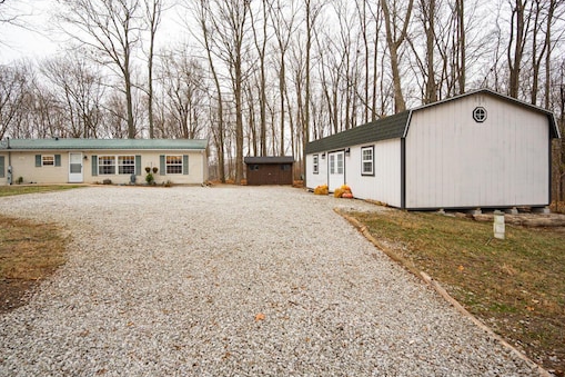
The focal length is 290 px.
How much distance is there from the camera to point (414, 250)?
5219 millimetres

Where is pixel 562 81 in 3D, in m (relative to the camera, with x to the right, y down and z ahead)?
(15.75, -6.13, 17.37)

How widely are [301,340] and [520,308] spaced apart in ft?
8.11

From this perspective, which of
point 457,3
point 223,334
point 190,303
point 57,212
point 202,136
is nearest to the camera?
point 223,334

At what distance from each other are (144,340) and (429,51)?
1749cm

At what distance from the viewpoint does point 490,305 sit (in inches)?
135

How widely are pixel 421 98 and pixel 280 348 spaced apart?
2202 cm

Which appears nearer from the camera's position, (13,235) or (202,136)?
(13,235)

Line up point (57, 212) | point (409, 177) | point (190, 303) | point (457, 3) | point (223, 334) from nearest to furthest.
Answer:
point (223, 334) → point (190, 303) → point (57, 212) → point (409, 177) → point (457, 3)

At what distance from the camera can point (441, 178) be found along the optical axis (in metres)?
9.61

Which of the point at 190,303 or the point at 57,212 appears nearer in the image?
the point at 190,303

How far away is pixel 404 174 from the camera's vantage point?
9284mm

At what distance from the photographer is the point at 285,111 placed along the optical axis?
29.7 m

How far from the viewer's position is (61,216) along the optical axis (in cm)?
665

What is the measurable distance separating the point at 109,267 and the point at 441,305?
4235mm

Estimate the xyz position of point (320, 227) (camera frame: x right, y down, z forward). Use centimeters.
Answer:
(81, 85, 660)

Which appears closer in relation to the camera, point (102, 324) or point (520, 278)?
point (102, 324)

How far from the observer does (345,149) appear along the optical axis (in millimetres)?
12973

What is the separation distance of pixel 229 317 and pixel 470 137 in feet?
32.3

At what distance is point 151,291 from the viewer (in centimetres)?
335

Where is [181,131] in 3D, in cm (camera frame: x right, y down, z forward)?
(-1064, -595, 2875)

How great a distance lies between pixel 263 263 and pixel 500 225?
5.15 metres

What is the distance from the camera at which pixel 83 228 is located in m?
5.65
